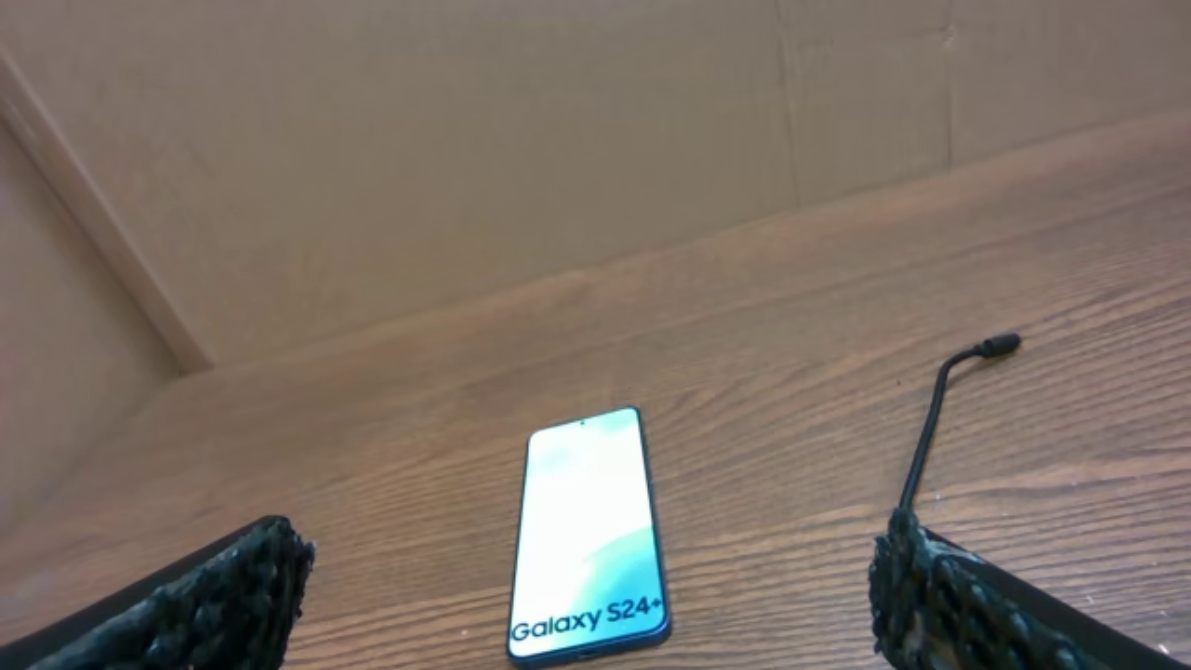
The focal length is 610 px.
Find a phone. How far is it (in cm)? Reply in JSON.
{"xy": [588, 607], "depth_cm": 27.1}
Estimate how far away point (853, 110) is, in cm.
55.9
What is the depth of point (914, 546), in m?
0.087
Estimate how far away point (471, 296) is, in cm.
64.7
